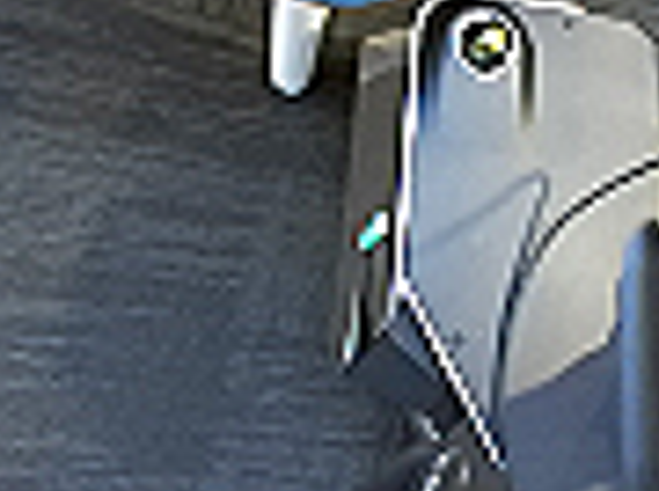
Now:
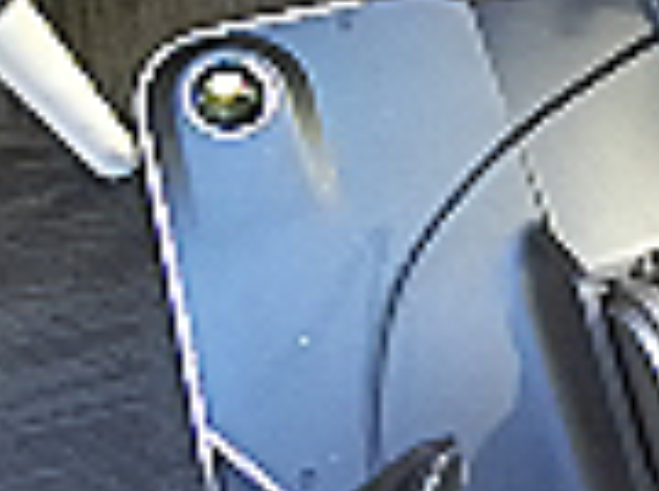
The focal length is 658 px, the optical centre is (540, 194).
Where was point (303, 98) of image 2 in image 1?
[525, 67]
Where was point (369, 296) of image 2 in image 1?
[529, 230]
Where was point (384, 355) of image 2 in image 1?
[527, 275]
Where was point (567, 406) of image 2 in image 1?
[642, 361]
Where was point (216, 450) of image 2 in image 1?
[402, 298]
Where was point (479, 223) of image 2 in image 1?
[619, 206]
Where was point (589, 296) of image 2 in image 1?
out of view
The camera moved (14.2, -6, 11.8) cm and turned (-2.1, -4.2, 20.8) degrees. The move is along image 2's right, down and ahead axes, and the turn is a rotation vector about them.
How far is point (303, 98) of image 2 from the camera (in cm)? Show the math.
Same point in image 1: (525, 67)
Lens distortion: small
Corrected for the turn = (525, 67) rotated by (2.1, 4.2, -20.8) degrees = (524, 48)
Shift in x = 524 − 303 = 221 px
Pixels from centre = 524 − 540 = -16 px
Depth = (focal length × move right − pixels from centre × move ahead) ÷ shift = (658 × 14.2 − (-16) × 11.8) ÷ 221 = (9343.6 − (-188.8)) ÷ 221 = 9532.4 ÷ 221 = 43.1 cm
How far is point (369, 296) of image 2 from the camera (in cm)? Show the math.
Same point in image 1: (529, 230)
Lens distortion: small
Corrected for the turn = (529, 230) rotated by (2.1, 4.2, -20.8) degrees = (585, 199)
Shift in x = 585 − 369 = 216 px
Pixels from centre = 585 − 540 = 45 px
Depth = (focal length × move right − pixels from centre × move ahead) ÷ shift = (658 × 14.2 − 45 × 11.8) ÷ 216 = (9343.6 − 531) ÷ 216 = 8812.6 ÷ 216 = 40.8 cm
